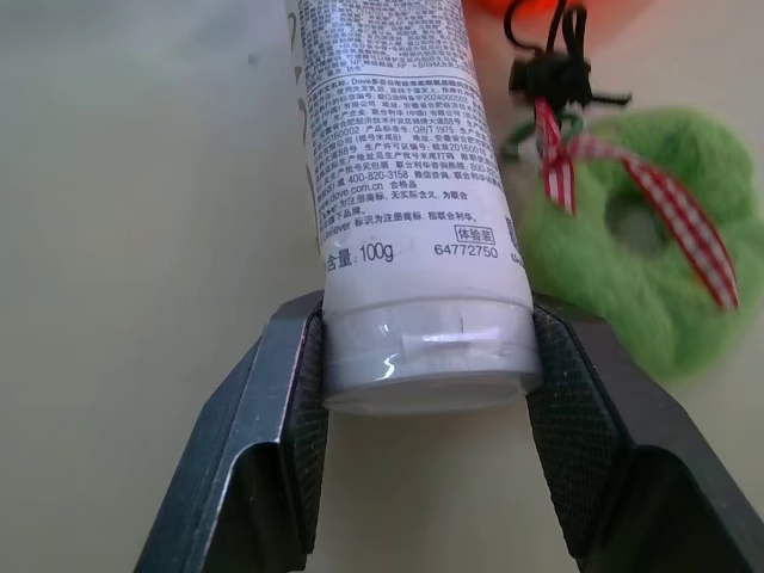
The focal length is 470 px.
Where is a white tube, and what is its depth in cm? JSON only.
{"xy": [399, 203], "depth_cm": 8.3}
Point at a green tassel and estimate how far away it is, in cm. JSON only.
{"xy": [652, 256], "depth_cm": 11.4}
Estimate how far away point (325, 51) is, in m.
0.103
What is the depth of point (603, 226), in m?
0.112
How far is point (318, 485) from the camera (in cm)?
7.3
